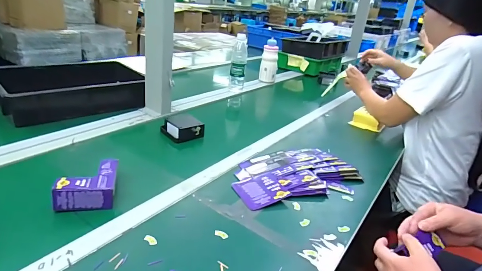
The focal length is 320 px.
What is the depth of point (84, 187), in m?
0.574
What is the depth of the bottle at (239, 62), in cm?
123.8
